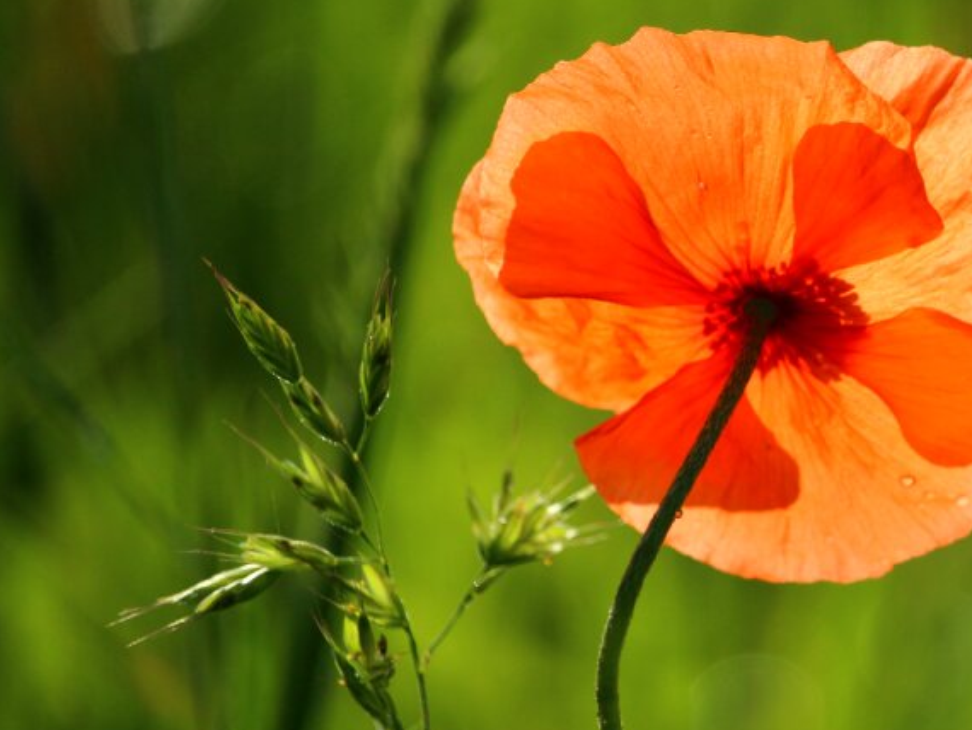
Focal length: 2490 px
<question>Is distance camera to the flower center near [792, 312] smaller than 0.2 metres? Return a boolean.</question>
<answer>false</answer>
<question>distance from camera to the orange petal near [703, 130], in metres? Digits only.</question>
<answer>0.263</answer>
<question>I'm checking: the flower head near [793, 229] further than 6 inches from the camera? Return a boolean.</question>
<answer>true</answer>
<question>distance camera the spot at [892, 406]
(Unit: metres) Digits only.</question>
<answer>0.276</answer>
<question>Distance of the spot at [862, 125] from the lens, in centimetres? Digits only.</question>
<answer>26.2</answer>
